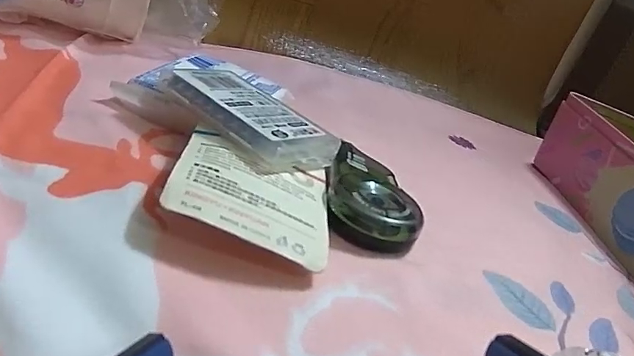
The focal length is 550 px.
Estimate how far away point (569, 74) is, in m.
0.541
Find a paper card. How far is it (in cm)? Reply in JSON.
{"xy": [276, 212], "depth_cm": 21.8}
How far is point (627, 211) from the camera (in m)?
0.340
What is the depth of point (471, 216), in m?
0.313
